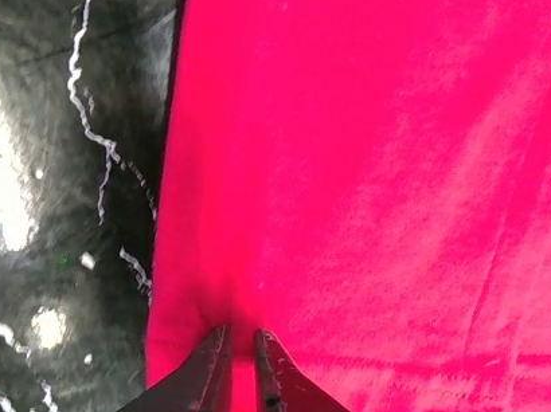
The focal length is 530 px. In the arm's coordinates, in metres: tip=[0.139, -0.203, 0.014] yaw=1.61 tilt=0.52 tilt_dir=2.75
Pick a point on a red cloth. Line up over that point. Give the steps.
Red cloth: pixel (419, 171)
Spot straight below the gripper: (239, 344)
Offset right in the picture ≈ 0.049 m
Offset up in the picture ≈ 0.048 m
Picture right, in the arm's axes = (cos(yaw), sin(yaw)) = (cos(1.61), sin(1.61)) = (-0.039, 0.999)
Picture up, in the arm's axes = (-sin(yaw), cos(yaw)) = (-0.999, -0.039)
Move = offset right × picture right + offset up × picture up = 0.049 × (-0.039, 0.999) + 0.048 × (-0.999, -0.039) = (-0.050, 0.047) m
Target = tip + move = (0.139, -0.203) + (-0.050, 0.047) = (0.089, -0.156) m
Distance to move = √((-0.050)² + 0.047²) = 0.069 m
Lined up already (within 0.02 m)? 0.069 ≥ 0.02, so no
